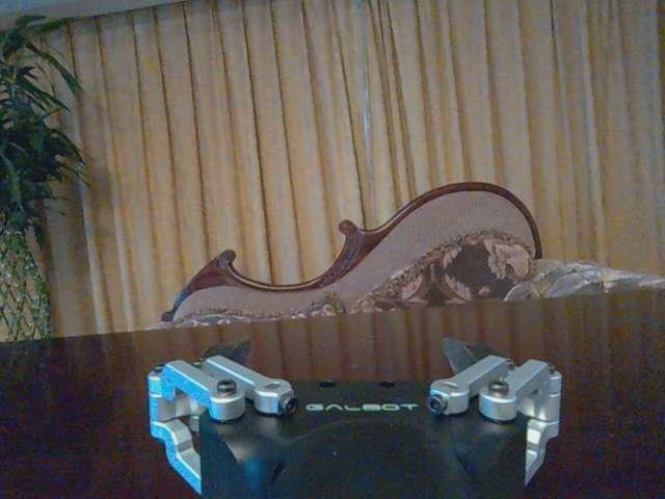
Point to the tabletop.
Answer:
[95, 375]

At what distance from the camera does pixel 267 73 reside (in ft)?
7.585

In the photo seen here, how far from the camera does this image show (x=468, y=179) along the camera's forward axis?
7.453 feet

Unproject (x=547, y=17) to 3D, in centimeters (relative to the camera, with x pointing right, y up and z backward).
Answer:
(118.6, 127.4, -217.7)

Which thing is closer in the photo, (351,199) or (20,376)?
(20,376)

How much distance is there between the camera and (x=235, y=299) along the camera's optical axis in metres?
1.796

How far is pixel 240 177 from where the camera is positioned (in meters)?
2.363

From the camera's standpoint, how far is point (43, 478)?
0.909ft

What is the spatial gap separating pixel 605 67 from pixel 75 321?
341.0 centimetres

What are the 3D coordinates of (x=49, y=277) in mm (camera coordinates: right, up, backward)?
(-1737, -154, -2510)

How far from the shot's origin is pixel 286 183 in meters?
2.342

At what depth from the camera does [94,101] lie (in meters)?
2.429

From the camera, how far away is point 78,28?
2.412 metres

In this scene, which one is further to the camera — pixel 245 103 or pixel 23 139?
pixel 245 103

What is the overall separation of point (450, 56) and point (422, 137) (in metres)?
0.469

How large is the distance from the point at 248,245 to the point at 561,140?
1845 millimetres

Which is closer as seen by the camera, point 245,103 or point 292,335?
point 292,335

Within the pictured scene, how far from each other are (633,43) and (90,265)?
10.895 feet
